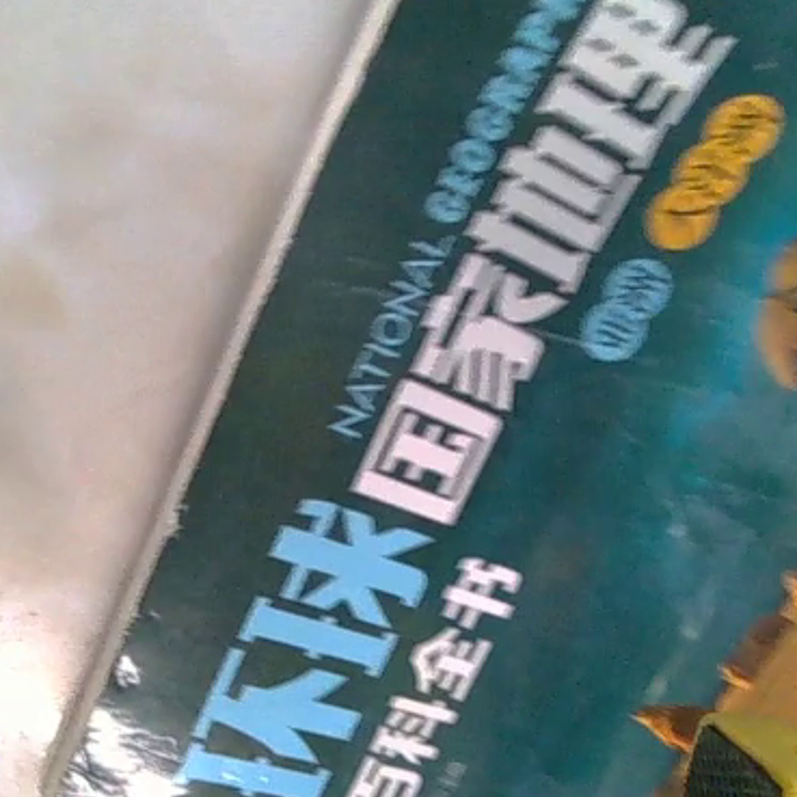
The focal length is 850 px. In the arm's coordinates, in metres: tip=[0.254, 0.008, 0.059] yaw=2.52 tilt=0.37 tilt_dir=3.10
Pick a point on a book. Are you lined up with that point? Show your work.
Book: pixel (614, 428)
Where the gripper would land: (258, 604)
Gap right in the picture ~ 0.058 m
Gap up in the picture ~ 0.024 m
Picture right, in the arm's axes = (cos(yaw), sin(yaw)) = (cos(2.52), sin(2.52)) = (-0.813, 0.582)
Picture up, in the arm's axes = (-sin(yaw), cos(yaw)) = (-0.582, -0.813)
Move = gap right * picture right + gap up * picture up = 0.058 * (-0.813, 0.582) + 0.024 * (-0.582, -0.813) = (-0.061, 0.014) m
Target = tip + move = (0.254, 0.008) + (-0.061, 0.014) = (0.193, 0.022) m
Distance to move = sqrt((-0.061)**2 + 0.014**2) = 0.063 m
Lined up (within 0.02 m)? 0.063 >= 0.02, so no
